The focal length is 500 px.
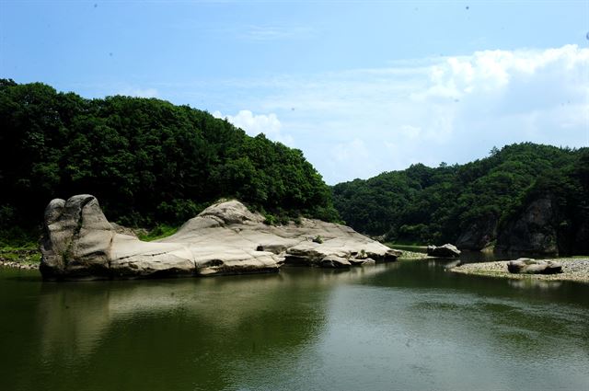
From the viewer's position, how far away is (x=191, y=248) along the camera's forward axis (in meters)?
42.8

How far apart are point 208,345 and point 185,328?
2.94 m

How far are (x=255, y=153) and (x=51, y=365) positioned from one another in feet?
187

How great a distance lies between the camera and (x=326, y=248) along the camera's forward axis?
57.4 m

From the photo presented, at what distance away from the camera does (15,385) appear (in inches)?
586

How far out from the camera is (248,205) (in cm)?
6309

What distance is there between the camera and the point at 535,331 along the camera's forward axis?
22.9 meters

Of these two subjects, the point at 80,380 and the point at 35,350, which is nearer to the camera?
the point at 80,380

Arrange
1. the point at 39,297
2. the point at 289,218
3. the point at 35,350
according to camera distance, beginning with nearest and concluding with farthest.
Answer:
the point at 35,350 → the point at 39,297 → the point at 289,218

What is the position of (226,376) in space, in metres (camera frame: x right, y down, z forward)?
(-2.17, 5.81, 15.93)

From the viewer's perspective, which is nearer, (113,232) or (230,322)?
(230,322)

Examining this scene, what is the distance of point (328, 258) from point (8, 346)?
3787 cm

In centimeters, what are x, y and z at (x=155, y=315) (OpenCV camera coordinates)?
(-692, 598, 2483)

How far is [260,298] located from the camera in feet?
100

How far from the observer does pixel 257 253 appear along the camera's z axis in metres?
45.7

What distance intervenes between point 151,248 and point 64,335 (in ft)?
60.2

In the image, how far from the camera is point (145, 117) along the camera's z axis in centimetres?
6419

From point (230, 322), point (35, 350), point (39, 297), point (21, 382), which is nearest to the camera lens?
point (21, 382)

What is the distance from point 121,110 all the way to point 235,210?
21.8 metres

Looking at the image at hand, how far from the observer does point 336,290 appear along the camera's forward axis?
35562 mm

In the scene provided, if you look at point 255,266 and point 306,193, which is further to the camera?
point 306,193

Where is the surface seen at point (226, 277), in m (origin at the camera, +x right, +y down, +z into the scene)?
(-5.60, 6.78, 41.12)

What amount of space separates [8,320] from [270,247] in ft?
106
